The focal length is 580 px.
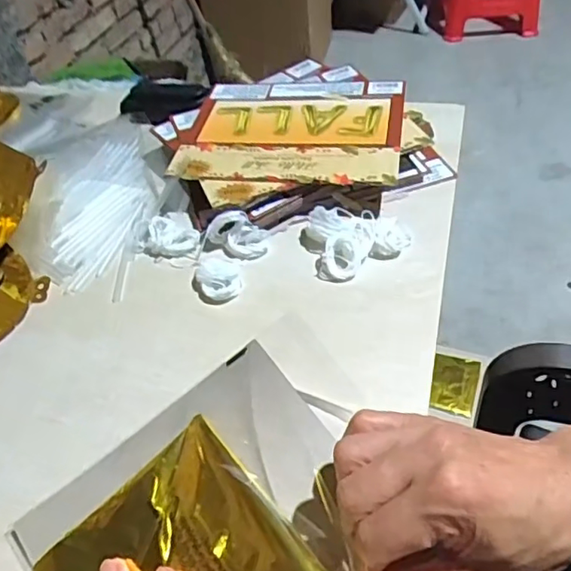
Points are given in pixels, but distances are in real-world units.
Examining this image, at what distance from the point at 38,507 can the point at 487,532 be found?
23.5 cm

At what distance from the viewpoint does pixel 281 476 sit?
1.040 feet

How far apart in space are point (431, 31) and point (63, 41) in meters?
1.346

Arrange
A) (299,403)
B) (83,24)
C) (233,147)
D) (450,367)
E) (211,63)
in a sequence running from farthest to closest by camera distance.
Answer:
(211,63) → (83,24) → (450,367) → (233,147) → (299,403)

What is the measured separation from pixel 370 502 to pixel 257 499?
64 millimetres

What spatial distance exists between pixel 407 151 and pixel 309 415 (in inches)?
9.96

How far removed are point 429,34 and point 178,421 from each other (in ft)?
7.181

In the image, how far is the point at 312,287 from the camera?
416 mm

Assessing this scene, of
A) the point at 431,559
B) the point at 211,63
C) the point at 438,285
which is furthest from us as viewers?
the point at 211,63

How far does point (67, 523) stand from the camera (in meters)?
0.305

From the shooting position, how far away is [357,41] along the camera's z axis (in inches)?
91.04

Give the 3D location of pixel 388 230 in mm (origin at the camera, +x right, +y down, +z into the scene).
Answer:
(77, -41, 432)

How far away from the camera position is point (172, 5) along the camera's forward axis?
5.598 ft

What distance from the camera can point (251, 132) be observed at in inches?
19.89

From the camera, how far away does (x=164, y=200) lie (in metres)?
0.501

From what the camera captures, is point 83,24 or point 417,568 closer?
point 417,568

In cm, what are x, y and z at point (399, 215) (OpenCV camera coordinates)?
(9.0, -5.5, 45.2)

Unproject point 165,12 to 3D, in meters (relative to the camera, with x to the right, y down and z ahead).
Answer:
(-0.356, -0.809, 1.706)

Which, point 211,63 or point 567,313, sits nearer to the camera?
point 567,313

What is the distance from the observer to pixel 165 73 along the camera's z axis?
4.371 ft

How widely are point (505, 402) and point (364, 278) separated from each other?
0.231 metres

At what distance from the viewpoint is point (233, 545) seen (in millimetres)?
278

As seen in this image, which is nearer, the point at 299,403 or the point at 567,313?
the point at 299,403
